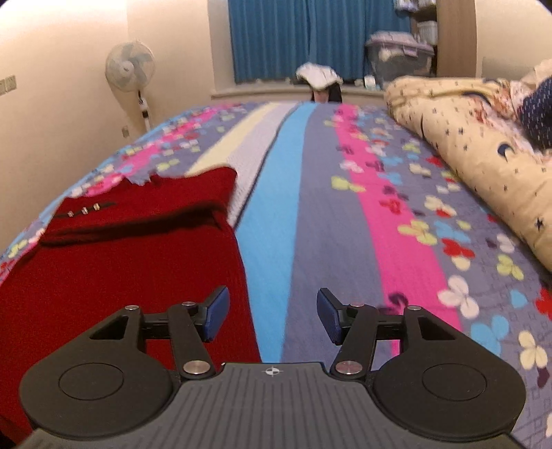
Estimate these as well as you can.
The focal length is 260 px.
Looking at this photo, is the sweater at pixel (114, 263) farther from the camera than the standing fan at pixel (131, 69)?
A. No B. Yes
A
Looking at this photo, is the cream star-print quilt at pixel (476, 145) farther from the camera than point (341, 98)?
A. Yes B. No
B
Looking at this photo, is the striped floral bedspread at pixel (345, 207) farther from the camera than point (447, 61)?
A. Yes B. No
B
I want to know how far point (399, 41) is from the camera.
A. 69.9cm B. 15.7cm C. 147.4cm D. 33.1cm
C
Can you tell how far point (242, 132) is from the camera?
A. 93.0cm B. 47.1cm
A
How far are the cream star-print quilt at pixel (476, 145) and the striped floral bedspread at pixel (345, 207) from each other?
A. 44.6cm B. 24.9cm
A
